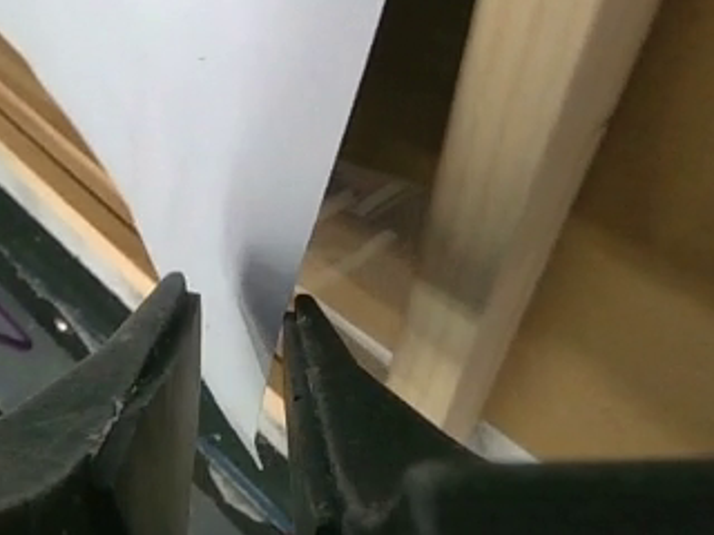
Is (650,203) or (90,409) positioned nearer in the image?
(90,409)

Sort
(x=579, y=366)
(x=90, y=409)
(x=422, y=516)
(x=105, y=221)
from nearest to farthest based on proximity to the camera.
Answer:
(x=422, y=516)
(x=90, y=409)
(x=579, y=366)
(x=105, y=221)

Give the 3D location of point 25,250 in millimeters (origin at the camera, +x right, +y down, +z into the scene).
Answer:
(-167, -8, 428)

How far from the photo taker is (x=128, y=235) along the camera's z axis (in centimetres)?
27.8

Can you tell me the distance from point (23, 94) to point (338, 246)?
153 millimetres

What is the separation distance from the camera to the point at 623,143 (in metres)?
0.133

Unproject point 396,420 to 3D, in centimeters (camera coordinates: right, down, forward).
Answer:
(0.4, 1.5, 9.1)

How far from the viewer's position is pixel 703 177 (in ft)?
0.419

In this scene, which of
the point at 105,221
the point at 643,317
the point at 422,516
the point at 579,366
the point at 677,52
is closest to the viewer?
the point at 422,516

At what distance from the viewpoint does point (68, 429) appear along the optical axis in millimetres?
85

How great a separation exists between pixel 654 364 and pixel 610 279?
18mm

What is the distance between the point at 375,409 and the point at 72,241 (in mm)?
299

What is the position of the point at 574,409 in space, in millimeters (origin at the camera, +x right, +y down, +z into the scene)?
(44, 28, 185)

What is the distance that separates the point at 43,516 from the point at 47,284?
39.3 centimetres

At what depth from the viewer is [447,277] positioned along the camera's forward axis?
14.7 centimetres

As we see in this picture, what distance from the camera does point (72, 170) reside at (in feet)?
0.943

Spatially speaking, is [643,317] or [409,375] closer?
[643,317]

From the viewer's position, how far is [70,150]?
0.285 metres

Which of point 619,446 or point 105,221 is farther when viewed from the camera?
point 105,221

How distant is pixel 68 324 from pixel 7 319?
114 mm

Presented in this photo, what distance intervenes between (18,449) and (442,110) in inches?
3.92

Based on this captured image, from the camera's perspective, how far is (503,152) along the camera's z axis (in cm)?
12.0

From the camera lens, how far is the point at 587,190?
144 mm
